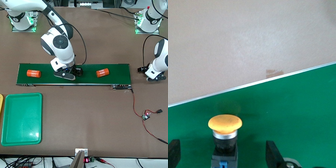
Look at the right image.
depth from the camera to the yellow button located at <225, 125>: 15.9 centimeters
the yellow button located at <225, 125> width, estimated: 3.8 centimeters
